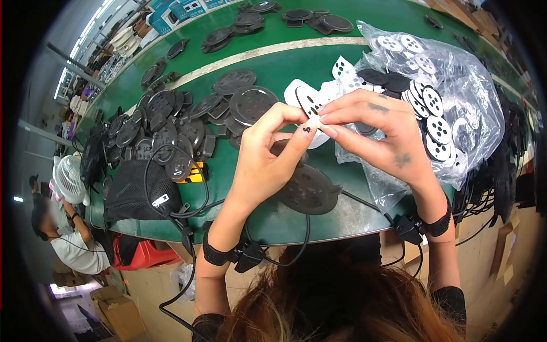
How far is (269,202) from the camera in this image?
29.0 cm

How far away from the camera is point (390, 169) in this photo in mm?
140

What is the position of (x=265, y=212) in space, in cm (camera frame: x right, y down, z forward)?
(-2.6, 6.8, 29.1)

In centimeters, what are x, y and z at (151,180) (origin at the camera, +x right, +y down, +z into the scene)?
(-25.4, 1.4, 27.5)

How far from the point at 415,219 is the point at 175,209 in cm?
42.6

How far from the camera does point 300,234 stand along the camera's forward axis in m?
0.267

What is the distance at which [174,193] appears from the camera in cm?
29.2

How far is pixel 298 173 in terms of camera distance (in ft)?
0.614

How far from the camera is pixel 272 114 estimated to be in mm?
151

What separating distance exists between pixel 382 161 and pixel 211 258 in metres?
0.253

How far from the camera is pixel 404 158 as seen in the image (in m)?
0.127

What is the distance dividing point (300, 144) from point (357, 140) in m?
0.052

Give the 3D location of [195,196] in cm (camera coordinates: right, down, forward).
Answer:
(-17.2, 4.8, 32.0)

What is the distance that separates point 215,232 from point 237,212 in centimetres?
6.1

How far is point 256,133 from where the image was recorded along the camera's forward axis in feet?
0.502

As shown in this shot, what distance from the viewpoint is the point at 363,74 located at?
28.0 cm

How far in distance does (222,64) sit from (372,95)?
1.238 ft
